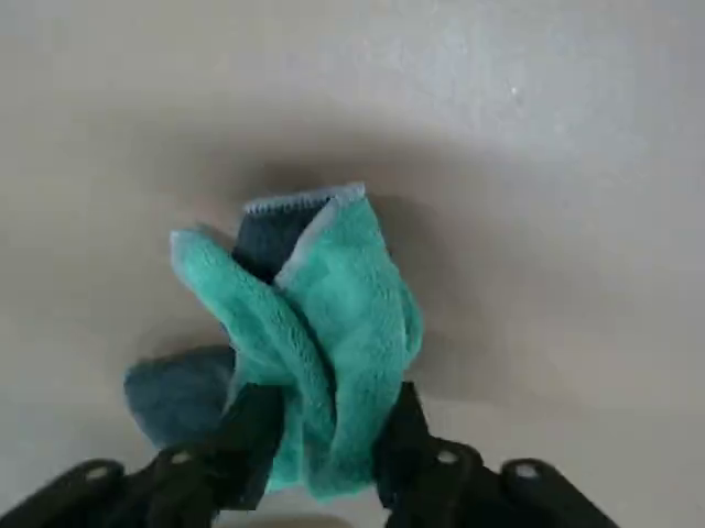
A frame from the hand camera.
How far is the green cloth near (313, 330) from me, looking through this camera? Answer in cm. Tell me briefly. Maybe 13.6 centimeters.
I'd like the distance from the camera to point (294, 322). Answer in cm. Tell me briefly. About 13.7 centimeters from the camera.
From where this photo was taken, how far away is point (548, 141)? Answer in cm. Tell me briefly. Around 15.4 centimeters.
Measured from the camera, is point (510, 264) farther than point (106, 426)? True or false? false
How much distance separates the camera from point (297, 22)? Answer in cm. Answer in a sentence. It's 14.9 centimeters away.
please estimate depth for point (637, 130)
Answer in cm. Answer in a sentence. That's 15.0 centimeters.
